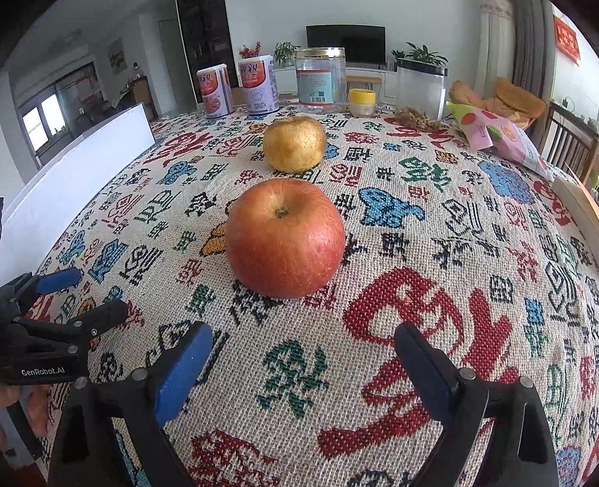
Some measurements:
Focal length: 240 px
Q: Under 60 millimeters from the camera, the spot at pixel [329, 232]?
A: Nope
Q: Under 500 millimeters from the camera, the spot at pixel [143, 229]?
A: Yep
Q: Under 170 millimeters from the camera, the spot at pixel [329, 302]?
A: Yep
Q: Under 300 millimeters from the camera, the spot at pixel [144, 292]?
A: Yep
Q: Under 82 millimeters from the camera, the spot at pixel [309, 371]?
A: Nope
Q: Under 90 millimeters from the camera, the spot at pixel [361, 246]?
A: Nope
